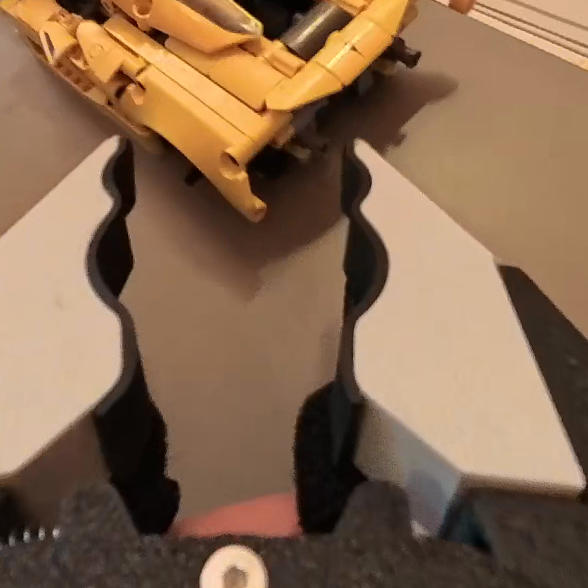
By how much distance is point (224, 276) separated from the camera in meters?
0.204

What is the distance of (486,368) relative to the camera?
0.262ft

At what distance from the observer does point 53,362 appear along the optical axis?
75 millimetres

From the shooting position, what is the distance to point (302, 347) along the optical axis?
19.3 centimetres

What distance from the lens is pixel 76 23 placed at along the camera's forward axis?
0.201 m
